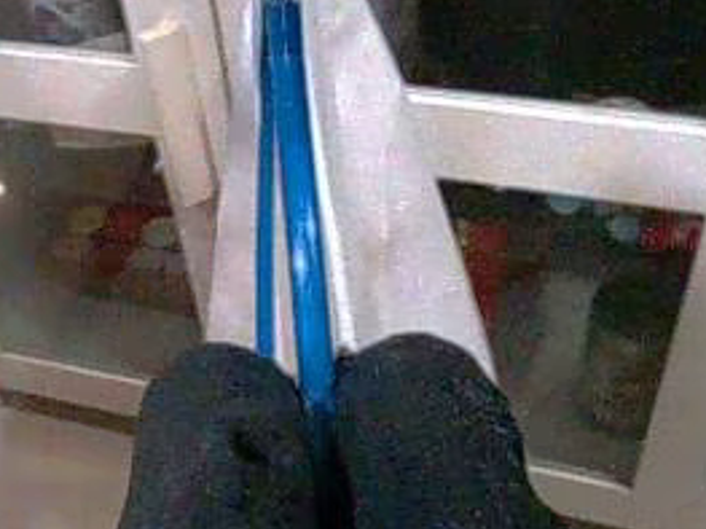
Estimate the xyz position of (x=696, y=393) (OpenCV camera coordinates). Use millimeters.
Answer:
(249, 95, 813)

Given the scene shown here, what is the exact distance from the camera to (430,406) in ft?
0.271

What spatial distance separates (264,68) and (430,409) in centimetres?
5.4

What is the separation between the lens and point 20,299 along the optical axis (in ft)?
3.545

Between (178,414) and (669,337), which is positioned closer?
(178,414)

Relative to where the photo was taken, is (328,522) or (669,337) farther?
(669,337)

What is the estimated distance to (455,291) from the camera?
5.52 inches

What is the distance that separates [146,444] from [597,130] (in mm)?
620

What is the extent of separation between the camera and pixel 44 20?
0.794m

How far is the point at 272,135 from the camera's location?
4.63 inches

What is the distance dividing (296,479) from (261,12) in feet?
0.240

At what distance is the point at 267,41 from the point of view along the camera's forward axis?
0.121 metres

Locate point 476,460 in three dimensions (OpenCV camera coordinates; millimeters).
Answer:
(8, 14, 75)

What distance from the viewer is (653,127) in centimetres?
65.6

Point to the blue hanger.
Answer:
[277,14]

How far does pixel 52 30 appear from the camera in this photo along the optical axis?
0.799 metres

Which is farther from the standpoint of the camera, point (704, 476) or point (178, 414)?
point (704, 476)
